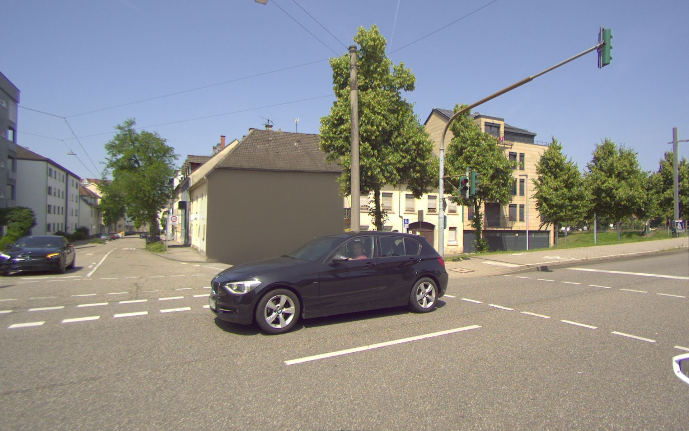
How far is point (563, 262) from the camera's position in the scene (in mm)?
13258

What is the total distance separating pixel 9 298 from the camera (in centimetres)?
824

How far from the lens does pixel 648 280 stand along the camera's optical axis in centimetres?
946

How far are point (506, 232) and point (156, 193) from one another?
39.7 meters

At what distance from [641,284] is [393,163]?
11.3 m

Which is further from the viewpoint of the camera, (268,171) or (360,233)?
(268,171)

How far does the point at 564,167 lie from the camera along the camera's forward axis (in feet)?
79.4

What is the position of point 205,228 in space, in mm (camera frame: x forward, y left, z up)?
(31252, 12573, -850)

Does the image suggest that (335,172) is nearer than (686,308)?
No

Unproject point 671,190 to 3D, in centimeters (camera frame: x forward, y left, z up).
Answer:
(2529, -2323, 186)

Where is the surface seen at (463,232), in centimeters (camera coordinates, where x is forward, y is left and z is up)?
(3551, -1170, -140)

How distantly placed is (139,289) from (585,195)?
2683 cm

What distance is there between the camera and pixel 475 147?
2187cm

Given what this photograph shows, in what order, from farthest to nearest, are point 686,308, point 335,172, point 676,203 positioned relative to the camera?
point 676,203 → point 335,172 → point 686,308

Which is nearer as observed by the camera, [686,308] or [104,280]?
[686,308]

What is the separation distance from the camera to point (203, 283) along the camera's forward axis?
10743 millimetres

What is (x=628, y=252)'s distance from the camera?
15.9m

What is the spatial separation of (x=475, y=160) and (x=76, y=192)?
276 feet

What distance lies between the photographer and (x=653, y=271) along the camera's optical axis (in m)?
10.8

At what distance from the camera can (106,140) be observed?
39164 mm

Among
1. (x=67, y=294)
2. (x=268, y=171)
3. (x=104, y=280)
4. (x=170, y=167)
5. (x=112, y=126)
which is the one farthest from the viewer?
(x=170, y=167)

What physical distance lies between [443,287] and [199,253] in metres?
27.2

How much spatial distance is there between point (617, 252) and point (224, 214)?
77.7ft
